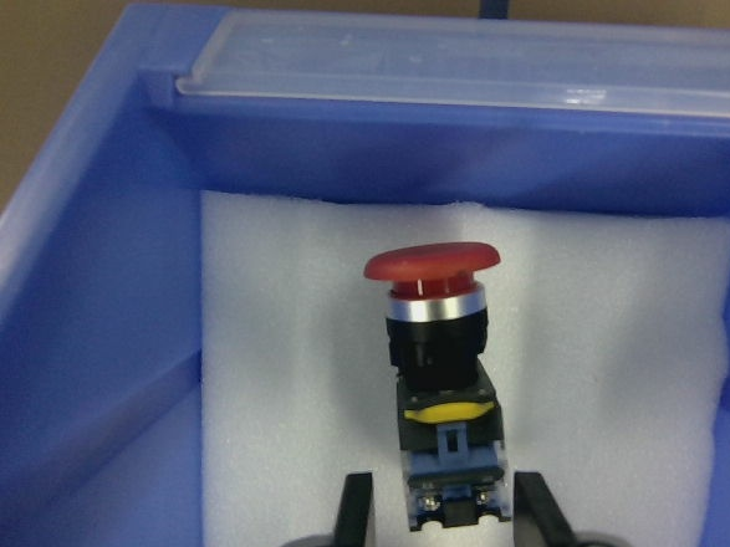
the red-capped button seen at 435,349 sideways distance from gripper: Left 0.2 cm
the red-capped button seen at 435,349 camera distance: 15.9 cm
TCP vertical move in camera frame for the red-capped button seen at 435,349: Up
